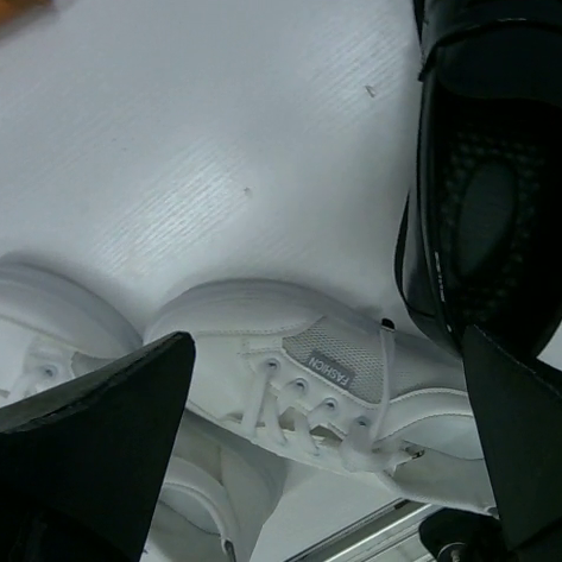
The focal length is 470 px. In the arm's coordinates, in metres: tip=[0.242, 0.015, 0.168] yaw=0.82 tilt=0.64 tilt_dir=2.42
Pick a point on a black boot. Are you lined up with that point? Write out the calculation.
Black boot: pixel (524, 87)
Spot straight below the gripper: (342, 257)
Error right in the image ~ 0.072 m
Error up in the image ~ 0.082 m
Image right, in the arm's axes = (cos(yaw), sin(yaw)) = (cos(0.82), sin(0.82)) = (0.682, 0.731)
Image up, in the arm's axes = (-sin(yaw), cos(yaw)) = (-0.731, 0.682)
Move = error right * image right + error up * image up = 0.072 * (0.682, 0.731) + 0.082 * (-0.731, 0.682) = (-0.011, 0.109) m
Target = tip + move = (0.242, 0.015) + (-0.011, 0.109) = (0.231, 0.124) m
Distance to move = sqrt((-0.011)**2 + 0.109**2) = 0.110 m
Lined up (within 0.02 m)? 0.110 >= 0.02, so no
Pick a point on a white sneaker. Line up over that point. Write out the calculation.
White sneaker: pixel (297, 374)
Spot straight below the gripper: (342, 257)
Error right in the image ~ -0.024 m
Error up in the image ~ -0.055 m
Image right, in the arm's axes = (cos(yaw), sin(yaw)) = (cos(0.82), sin(0.82)) = (0.682, 0.731)
Image up, in the arm's axes = (-sin(yaw), cos(yaw)) = (-0.731, 0.682)
Move = error right * image right + error up * image up = -0.024 * (0.682, 0.731) + (-0.055) * (-0.731, 0.682) = (0.024, -0.055) m
Target = tip + move = (0.242, 0.015) + (0.024, -0.055) = (0.266, -0.040) m
Distance to move = sqrt(0.024**2 + (-0.055)**2) = 0.060 m
Lined up to begin with (within 0.02 m)? 0.060 >= 0.02, so no
